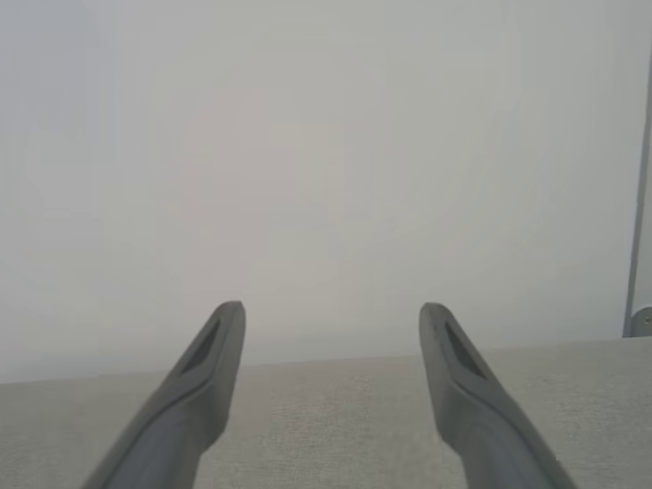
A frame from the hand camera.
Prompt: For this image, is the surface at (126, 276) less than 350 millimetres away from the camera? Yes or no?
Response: no

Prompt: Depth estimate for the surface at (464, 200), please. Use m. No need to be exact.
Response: 0.53

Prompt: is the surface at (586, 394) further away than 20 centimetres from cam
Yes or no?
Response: yes

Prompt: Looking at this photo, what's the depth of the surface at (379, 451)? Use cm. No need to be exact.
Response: 31

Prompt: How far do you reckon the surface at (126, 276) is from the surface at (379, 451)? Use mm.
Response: 465

